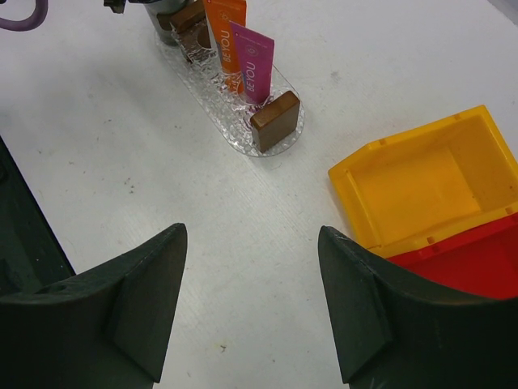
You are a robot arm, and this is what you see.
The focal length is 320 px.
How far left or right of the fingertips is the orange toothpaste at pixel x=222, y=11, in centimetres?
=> left: 3.1 centimetres
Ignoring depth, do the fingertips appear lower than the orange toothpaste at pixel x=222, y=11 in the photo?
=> yes
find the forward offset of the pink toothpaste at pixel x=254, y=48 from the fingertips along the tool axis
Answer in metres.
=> 0.214 metres
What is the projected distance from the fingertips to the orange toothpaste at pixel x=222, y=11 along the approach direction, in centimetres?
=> 25.3 centimetres
